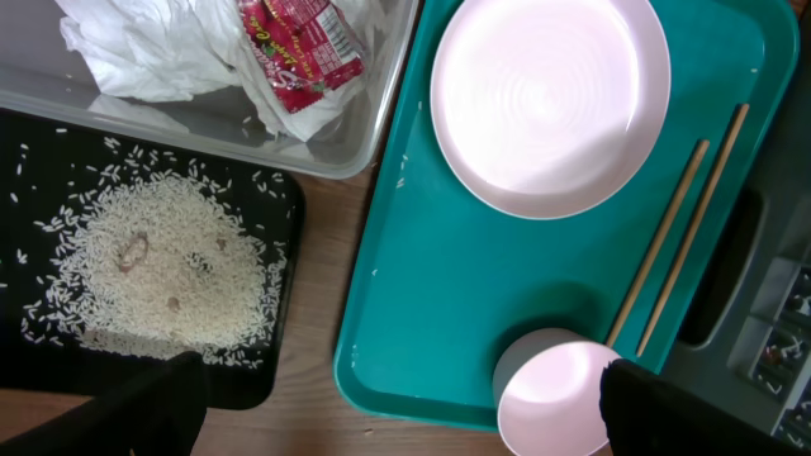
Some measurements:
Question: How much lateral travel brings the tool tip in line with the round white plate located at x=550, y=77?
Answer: Right 112 mm.

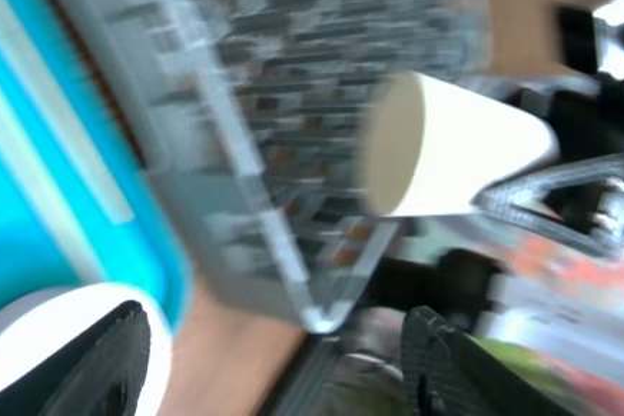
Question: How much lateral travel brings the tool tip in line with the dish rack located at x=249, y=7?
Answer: Left 24 mm.

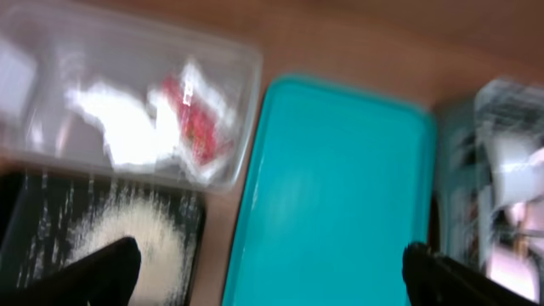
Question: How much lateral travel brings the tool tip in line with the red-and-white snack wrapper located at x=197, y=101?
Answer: Left 111 mm.

